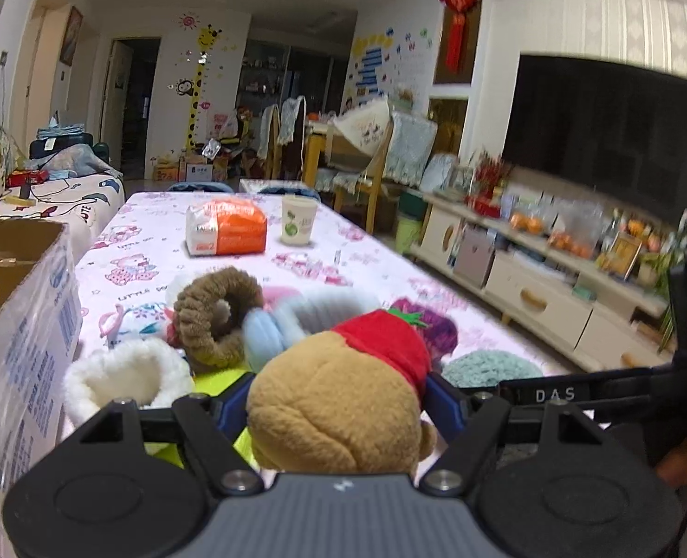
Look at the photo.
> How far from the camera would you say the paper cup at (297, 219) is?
roughly 0.54m
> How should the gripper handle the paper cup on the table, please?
Please grip it gently around the sides and keep it upright, as it could crush or spill.
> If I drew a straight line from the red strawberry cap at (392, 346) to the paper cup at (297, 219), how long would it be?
roughly 0.45m
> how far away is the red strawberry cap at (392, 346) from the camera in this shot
roughly 0.12m
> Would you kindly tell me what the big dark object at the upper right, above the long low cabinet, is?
A flat-screen television.
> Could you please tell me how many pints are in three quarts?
Six pints.
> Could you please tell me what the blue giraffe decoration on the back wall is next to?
The giraffe is actually yellow; it's beside a doorway.
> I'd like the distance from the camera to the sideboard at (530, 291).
roughly 1.21m
